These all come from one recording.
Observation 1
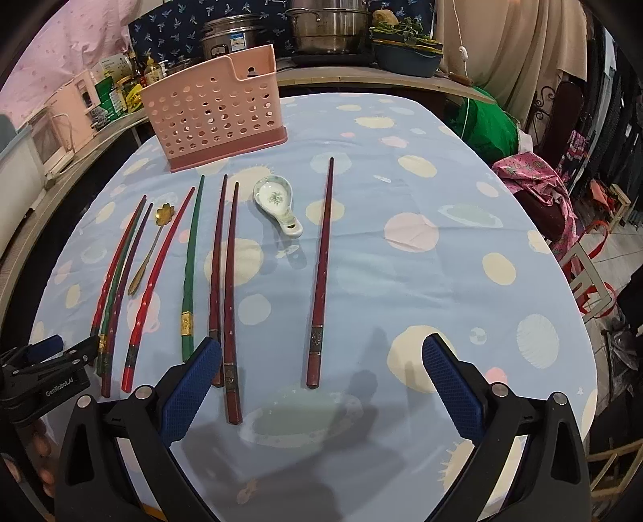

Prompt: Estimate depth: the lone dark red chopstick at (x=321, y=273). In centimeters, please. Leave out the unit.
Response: 18.3

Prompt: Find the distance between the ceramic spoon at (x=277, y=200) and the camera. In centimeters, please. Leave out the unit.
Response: 23.4

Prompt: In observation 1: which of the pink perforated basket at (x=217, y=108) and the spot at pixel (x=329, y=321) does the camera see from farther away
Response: pink perforated basket at (x=217, y=108)

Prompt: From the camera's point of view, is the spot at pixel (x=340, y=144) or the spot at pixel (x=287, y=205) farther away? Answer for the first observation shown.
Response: spot at pixel (x=340, y=144)

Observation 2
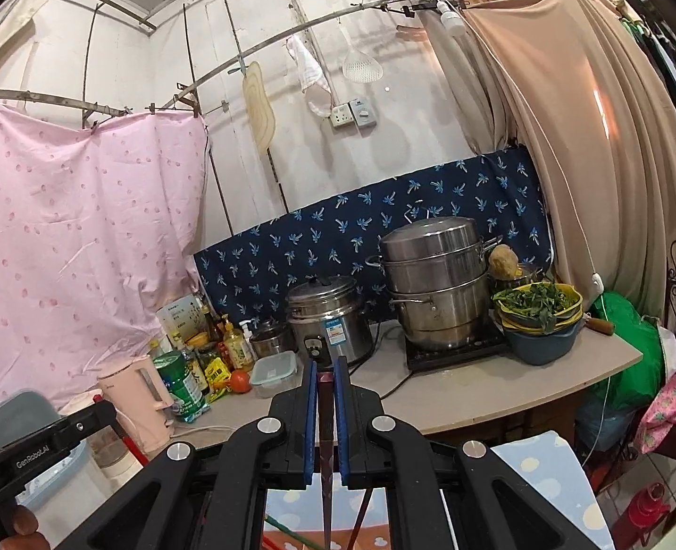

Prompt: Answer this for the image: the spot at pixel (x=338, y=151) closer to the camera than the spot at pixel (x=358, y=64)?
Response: no

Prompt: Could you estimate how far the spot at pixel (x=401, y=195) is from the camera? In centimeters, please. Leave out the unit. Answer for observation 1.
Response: 23.2

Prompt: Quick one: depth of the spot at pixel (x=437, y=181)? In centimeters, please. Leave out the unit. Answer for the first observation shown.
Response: 24.7

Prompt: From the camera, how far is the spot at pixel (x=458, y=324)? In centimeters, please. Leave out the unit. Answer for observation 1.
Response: 15.4

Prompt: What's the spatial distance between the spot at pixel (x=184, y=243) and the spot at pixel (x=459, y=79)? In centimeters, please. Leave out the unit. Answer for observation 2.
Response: 132.1

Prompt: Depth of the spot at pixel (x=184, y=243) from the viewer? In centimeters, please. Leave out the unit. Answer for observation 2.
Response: 112.7

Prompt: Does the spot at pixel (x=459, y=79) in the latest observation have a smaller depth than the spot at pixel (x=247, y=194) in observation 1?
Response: no

